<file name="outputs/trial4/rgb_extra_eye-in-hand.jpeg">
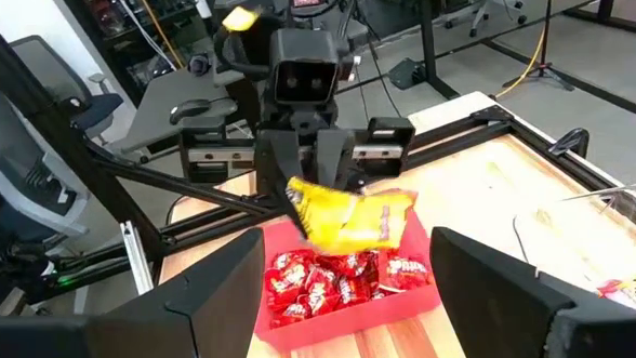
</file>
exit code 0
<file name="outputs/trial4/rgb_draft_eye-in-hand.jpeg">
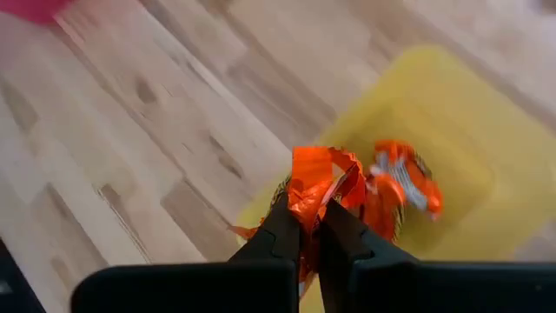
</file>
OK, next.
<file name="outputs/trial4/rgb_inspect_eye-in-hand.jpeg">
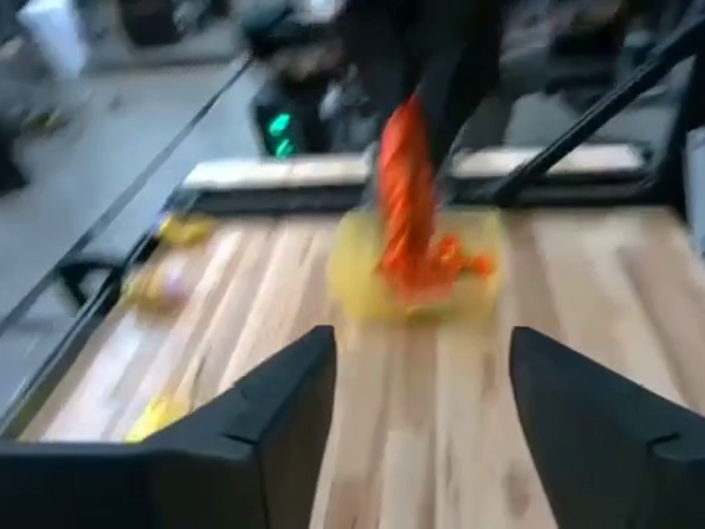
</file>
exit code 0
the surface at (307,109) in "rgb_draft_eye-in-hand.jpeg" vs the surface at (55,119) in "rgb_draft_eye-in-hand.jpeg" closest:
The surface at (307,109) in "rgb_draft_eye-in-hand.jpeg".
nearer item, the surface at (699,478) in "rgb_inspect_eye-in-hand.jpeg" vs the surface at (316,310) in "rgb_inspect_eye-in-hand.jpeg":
The surface at (699,478) in "rgb_inspect_eye-in-hand.jpeg".
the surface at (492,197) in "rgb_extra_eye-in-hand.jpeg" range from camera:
57.3cm.
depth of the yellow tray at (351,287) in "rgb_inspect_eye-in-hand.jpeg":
51.8cm.
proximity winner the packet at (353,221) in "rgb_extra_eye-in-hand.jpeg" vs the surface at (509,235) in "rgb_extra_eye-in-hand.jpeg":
The packet at (353,221) in "rgb_extra_eye-in-hand.jpeg".
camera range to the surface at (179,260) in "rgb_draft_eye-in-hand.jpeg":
28.0cm.
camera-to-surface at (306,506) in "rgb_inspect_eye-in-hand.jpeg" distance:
8.2cm.
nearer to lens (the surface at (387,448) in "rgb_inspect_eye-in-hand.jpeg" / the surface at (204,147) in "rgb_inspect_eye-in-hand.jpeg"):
The surface at (387,448) in "rgb_inspect_eye-in-hand.jpeg".
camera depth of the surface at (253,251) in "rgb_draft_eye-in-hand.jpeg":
6.2cm.
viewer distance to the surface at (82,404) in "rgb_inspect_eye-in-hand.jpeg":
50.8cm.
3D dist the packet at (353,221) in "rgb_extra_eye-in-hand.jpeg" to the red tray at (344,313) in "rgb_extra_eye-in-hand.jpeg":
27.1cm.
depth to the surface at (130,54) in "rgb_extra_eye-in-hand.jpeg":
337.2cm.
